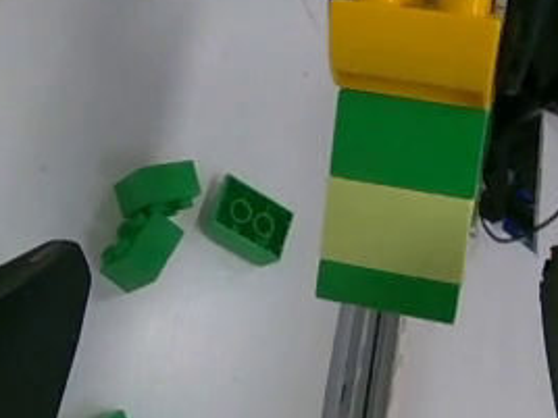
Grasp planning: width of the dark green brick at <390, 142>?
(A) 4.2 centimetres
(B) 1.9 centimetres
(B) 1.9 centimetres
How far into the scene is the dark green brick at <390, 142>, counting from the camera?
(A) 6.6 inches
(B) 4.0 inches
(A) 6.6 inches
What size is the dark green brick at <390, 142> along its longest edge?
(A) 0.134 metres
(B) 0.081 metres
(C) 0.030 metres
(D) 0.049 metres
(C) 0.030 metres
